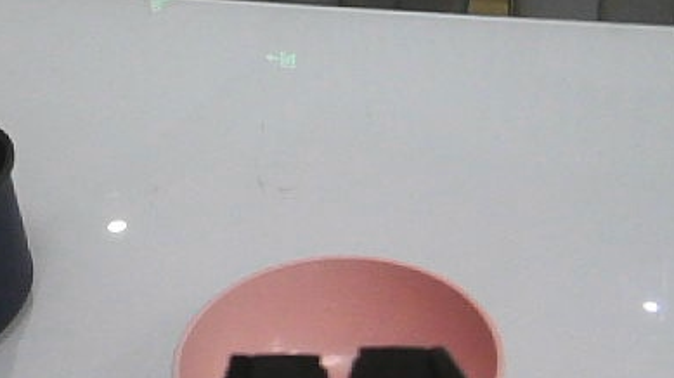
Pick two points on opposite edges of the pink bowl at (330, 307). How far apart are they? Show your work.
Real size ≈ 13.2 cm
Edge pixels: (176, 350), (490, 321)
Apparent size = sqrt((490 - 176)^2 + (350 - 321)^2) = 315 px
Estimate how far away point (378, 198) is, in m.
0.570
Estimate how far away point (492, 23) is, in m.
0.868
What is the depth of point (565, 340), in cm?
43.5
